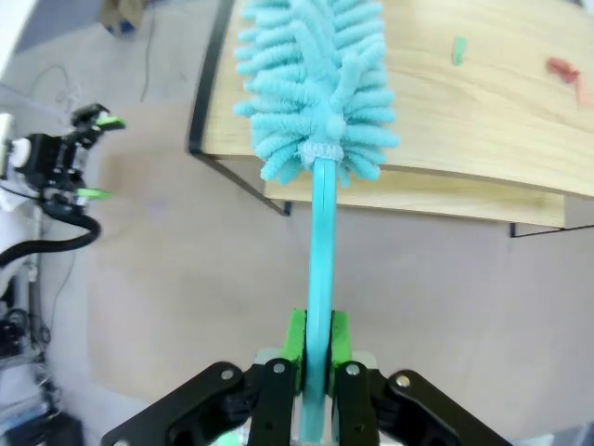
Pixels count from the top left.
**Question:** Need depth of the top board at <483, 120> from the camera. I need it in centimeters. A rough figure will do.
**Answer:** I'd say 20 centimeters.

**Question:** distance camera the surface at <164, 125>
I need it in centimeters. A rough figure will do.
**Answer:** Somewhere near 64 centimeters.

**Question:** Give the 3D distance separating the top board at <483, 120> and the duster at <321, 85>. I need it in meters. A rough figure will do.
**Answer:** Around 0.13 meters, point to point.

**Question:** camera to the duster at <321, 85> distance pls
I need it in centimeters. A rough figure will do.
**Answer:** I'd estimate 15 centimeters.

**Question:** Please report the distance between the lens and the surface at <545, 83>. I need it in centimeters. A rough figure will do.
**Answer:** Estimated at 18 centimeters.

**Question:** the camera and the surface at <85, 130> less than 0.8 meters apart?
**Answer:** yes

